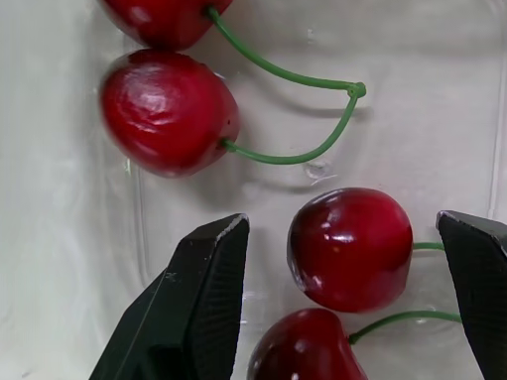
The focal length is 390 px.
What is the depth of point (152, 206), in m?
0.109
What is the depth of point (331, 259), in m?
0.092
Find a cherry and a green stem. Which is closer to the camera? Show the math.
Cherry: at (169, 111), depth ≈ 8.4 cm
Green stem: at (441, 247), depth ≈ 11.0 cm
Comparison: 8.4 < 11.0
Closer: cherry
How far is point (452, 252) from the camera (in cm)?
10.4
